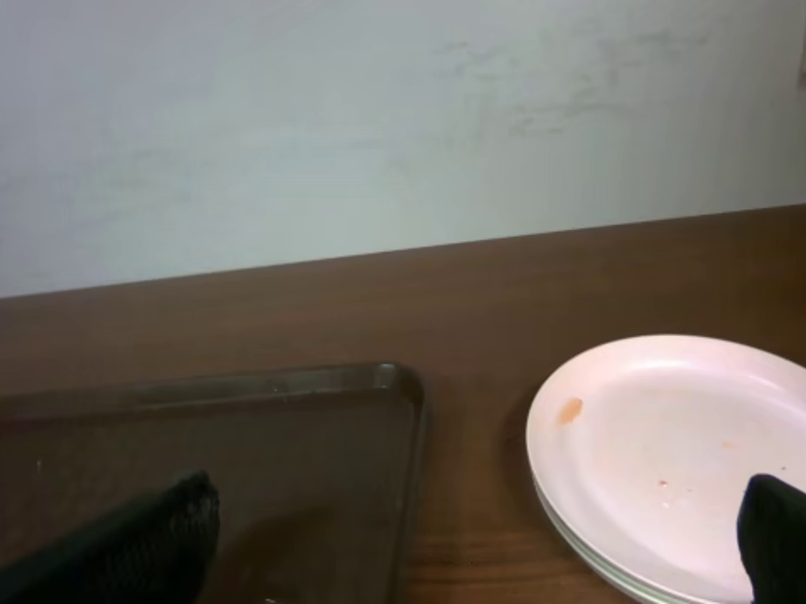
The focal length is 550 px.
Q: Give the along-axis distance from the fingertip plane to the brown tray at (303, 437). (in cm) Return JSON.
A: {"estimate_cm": 22.2}
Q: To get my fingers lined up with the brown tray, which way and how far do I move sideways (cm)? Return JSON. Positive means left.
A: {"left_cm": 11.7}
